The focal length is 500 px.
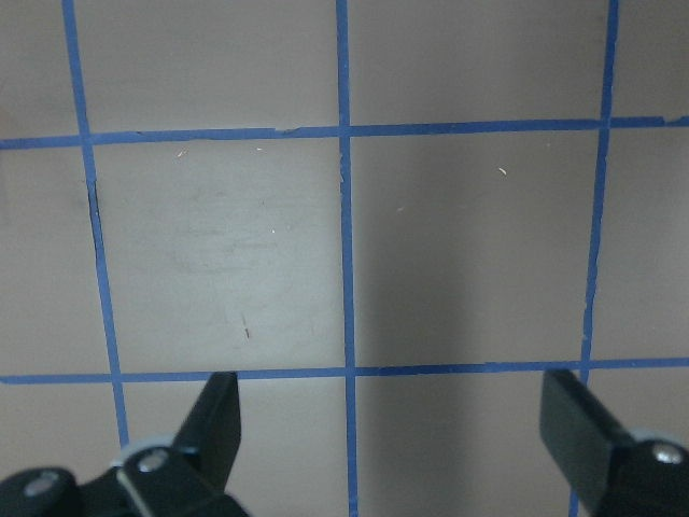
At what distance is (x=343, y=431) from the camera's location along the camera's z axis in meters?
0.527

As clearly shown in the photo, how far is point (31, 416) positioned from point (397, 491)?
39.3 centimetres

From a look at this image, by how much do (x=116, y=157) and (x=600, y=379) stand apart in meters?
0.523

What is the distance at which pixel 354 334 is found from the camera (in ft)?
1.654

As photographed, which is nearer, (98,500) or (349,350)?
(98,500)

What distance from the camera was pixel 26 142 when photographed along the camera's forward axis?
0.463 metres

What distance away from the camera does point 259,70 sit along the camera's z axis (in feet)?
1.478

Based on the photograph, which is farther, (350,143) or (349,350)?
(349,350)

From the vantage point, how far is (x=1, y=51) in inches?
17.53

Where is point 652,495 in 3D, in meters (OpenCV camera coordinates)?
(0.050, 0.040, 0.084)

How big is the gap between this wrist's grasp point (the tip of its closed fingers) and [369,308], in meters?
0.340

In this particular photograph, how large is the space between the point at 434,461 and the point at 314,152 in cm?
34.4

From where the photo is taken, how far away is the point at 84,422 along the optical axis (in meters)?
0.523

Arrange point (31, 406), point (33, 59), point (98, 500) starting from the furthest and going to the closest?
1. point (31, 406)
2. point (33, 59)
3. point (98, 500)

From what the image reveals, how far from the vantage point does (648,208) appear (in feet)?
1.572

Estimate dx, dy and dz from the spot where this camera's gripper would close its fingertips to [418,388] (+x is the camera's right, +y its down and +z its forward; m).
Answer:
(0.055, 0.096, 0.358)

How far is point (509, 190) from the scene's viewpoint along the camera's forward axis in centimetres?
47.4

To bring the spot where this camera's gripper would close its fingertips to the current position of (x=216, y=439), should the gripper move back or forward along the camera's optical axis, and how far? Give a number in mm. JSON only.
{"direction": "back", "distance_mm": 37}

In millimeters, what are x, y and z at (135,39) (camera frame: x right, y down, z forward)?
(-193, -192, 444)

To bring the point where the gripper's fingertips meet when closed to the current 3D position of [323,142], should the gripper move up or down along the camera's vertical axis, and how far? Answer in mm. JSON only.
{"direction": "up", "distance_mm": 144}

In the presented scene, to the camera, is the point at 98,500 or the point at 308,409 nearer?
the point at 98,500

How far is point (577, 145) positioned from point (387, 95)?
0.183 m

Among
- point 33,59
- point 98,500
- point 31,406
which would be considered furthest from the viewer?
point 31,406

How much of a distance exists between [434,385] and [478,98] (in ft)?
0.929

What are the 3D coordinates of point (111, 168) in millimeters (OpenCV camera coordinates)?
(-225, -82, 468)

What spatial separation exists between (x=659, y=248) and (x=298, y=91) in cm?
37.6

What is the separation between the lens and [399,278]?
1.615ft
